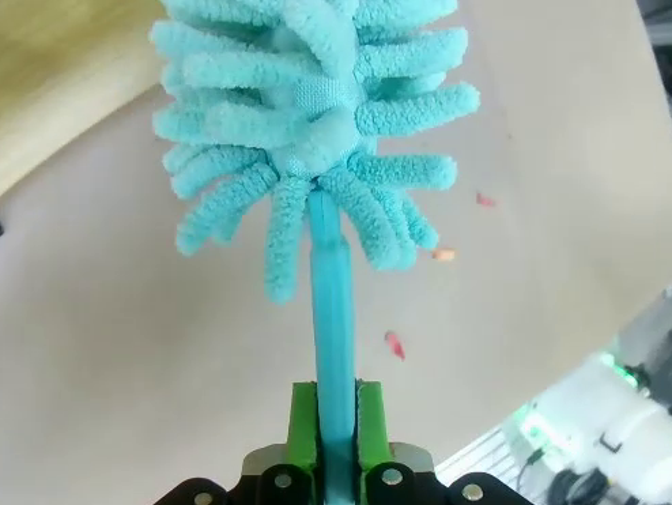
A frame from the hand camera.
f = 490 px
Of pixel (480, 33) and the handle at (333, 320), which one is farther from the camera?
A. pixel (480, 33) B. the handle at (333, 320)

A

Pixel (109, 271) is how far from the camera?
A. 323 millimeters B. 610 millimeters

A

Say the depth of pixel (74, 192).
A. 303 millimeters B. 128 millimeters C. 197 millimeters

A

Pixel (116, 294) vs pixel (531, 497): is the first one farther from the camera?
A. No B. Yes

A

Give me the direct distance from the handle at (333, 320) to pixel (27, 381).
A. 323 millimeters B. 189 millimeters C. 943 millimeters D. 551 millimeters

A

